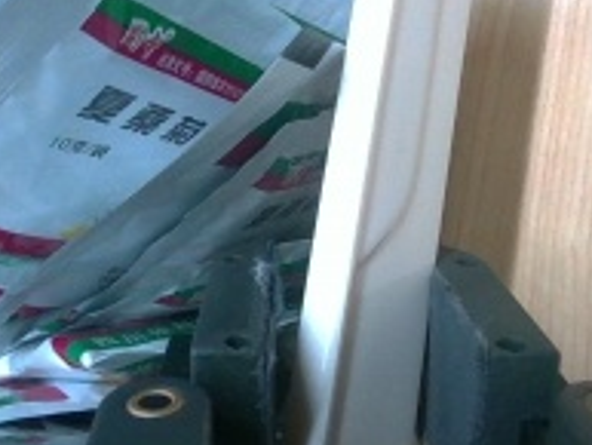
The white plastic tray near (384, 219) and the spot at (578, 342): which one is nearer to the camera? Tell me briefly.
The white plastic tray near (384, 219) is nearer.

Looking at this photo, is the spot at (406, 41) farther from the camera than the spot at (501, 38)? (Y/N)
N

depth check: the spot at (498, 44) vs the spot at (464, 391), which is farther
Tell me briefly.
The spot at (498, 44).

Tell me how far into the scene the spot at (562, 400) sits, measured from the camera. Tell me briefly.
Estimated at 69 millimetres.

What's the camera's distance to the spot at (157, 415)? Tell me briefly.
The depth is 66 millimetres.

